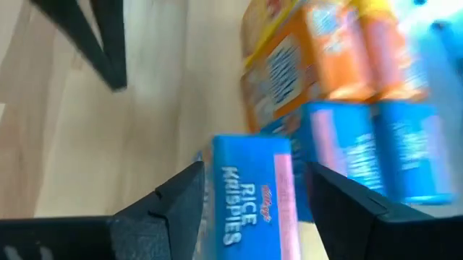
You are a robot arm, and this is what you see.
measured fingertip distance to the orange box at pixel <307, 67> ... 9.4 cm
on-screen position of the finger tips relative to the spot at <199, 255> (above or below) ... above
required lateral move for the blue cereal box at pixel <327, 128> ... right
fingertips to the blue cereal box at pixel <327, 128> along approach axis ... 3.5 cm
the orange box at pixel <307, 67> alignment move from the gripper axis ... right: 4.1 cm and up: 3.9 cm
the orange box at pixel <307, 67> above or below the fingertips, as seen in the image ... above
